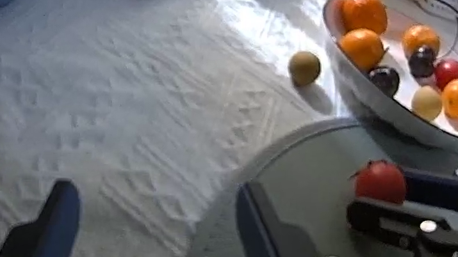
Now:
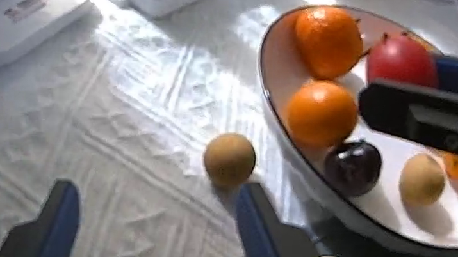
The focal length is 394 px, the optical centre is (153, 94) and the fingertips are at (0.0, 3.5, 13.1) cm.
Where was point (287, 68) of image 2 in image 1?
[337, 28]
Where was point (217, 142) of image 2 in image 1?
[298, 53]
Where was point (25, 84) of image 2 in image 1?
[167, 9]
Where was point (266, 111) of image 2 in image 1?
[327, 43]
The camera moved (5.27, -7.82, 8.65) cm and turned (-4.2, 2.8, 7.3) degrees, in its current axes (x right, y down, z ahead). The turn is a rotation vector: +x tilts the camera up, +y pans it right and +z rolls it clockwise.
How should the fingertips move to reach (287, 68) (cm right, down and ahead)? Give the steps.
Match in image 1: (337, 28)
Lens distortion: too large to triangulate
Depth by eye ≈ 20.8 cm
Right of the camera ≈ 7.4 cm
Down from the camera ≈ -1.5 cm
Offset = (right, down, depth) - fingertips = (7.4, -1.5, 20.8) - (0.0, 3.5, 13.1) = (7.4, -5.0, 7.7) cm
Between the fingers? no
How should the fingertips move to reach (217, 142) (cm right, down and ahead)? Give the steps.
Match in image 1: (298, 53)
Lens distortion: small
With the camera's turn undone = (298, 53) rotated by (4.2, -2.8, -7.3) degrees = (270, 8)
Parallax in y = 8 - 142 = -134 px
Pixels from centre = 8 - 94 = -86 px
Depth = (focal length * move down - pixels from centre * move ahead) / parallax = (394 * (-7.82) - (-86) * 8.65) / (-134) = (-3081.08 - (-743.9)) / (-134) = -2337.18 / (-134) = 17.4 cm
Right of the camera = (x - centre x) * depth / focal length = (217 - 153) * 17.4 / 394 = 2.8 cm
Down from the camera = (y - centre y) * depth / focal length = (142 - 94) * 17.4 / 394 = 2.1 cm
Offset = (right, down, depth) - fingertips = (2.8, 2.1, 17.4) - (0.0, 3.5, 13.1) = (2.8, -1.4, 4.3) cm
Between the fingers? no
